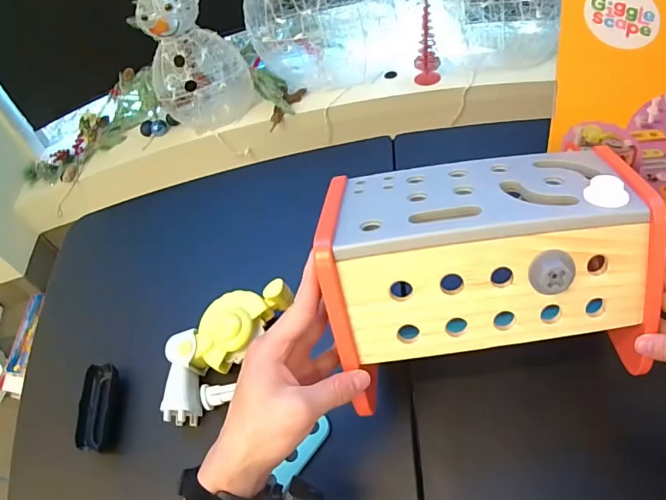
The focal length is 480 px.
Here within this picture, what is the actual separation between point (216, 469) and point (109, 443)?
0.928ft

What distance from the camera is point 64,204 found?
160.6 cm

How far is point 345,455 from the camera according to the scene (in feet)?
1.407

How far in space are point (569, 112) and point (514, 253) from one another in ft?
0.689

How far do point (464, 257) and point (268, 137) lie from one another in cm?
122.4

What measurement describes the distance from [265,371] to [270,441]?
0.047 m

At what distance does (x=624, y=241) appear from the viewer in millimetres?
287

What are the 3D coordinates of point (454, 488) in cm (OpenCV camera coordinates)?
(10.4, 21.4, 37.7)

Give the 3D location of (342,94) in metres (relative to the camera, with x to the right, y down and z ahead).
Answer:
(0.016, -0.473, 1.391)

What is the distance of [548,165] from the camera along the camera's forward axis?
36.0cm

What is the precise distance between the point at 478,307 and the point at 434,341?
42 millimetres

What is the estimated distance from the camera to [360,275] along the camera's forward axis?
328 mm

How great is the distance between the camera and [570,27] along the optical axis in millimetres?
343

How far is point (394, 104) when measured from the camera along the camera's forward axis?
1.358 metres

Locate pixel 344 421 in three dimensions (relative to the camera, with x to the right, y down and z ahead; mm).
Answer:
(8, 170, 451)

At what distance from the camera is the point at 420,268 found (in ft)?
1.049

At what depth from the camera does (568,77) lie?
384 millimetres
